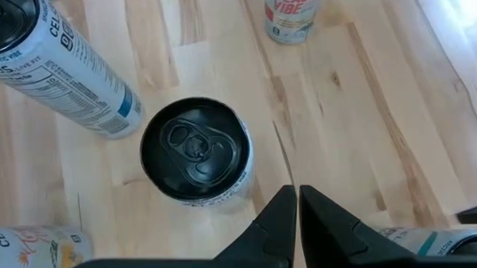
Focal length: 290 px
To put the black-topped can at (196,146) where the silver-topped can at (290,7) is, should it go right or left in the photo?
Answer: right
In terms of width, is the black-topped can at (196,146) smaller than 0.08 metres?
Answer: yes
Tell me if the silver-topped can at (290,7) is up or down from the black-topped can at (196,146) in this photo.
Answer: up
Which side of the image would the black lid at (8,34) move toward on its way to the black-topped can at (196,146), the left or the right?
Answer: right
